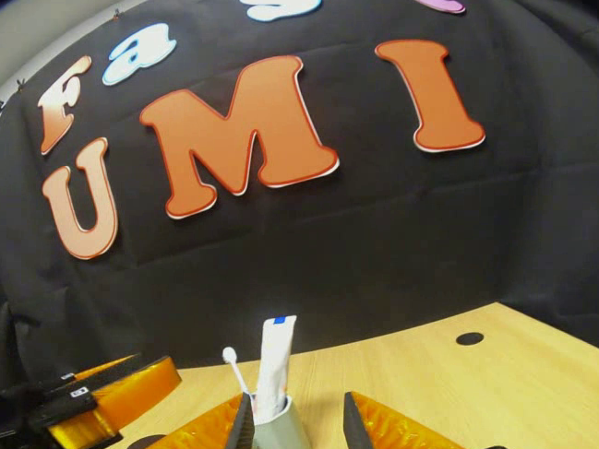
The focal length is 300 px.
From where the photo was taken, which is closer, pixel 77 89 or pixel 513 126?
pixel 513 126

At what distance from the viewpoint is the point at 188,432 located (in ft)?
0.28

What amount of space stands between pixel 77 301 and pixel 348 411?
0.88 meters

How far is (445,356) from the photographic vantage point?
382 mm

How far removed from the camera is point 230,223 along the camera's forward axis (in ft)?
1.89

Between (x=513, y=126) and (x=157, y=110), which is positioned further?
(x=157, y=110)

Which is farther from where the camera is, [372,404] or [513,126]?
[513,126]

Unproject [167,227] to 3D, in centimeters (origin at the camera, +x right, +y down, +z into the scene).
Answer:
(-28.4, -0.1, 59.3)

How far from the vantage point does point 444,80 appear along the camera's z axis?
0.48 m

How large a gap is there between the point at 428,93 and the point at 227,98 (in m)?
0.40

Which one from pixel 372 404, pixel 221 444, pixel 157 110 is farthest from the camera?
pixel 157 110

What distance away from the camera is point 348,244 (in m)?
0.55

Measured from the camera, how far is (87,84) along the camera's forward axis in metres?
0.61

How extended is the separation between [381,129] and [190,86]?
0.42m

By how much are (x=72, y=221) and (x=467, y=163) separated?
3.109 ft

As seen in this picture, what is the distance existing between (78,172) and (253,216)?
0.52 meters

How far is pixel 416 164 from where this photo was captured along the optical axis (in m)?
0.52

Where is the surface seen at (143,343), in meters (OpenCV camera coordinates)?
(-0.415, 0.341, 0.638)

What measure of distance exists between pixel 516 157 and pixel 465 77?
0.21m

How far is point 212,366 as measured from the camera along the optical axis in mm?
611

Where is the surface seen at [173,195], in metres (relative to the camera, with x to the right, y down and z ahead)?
(-0.261, -0.076, 0.580)

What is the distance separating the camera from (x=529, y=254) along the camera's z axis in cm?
49.1

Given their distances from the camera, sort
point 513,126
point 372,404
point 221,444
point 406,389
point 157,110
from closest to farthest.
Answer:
point 221,444, point 372,404, point 406,389, point 513,126, point 157,110
